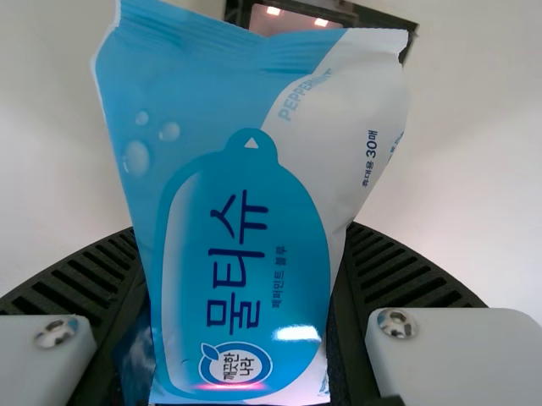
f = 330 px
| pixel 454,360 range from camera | 2.3 inches |
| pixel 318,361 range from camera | 3.6 inches |
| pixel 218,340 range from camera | 3.4 inches |
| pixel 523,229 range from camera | 7.2 inches |
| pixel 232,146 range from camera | 3.1 inches |
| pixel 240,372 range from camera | 3.5 inches |
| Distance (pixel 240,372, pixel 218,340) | 0.5 inches |
